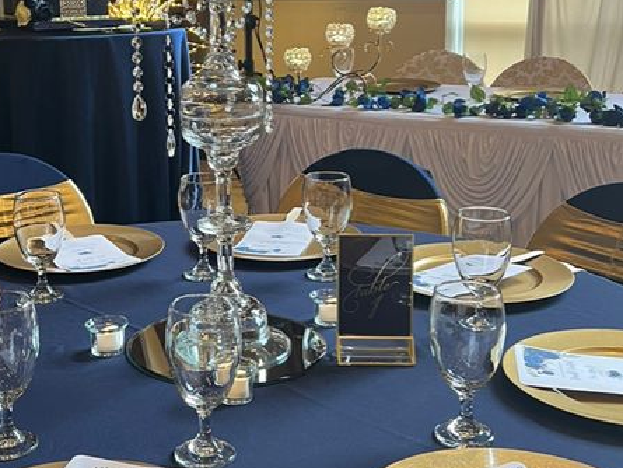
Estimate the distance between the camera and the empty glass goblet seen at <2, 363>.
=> 5 feet
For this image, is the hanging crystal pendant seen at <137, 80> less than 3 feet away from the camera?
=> no
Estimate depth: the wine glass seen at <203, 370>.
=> 5 feet
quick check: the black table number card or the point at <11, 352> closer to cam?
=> the point at <11, 352>
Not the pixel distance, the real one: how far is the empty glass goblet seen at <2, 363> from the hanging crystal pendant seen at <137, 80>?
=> 2 feet
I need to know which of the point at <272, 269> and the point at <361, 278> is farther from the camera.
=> the point at <272, 269>
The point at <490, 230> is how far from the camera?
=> 6 feet
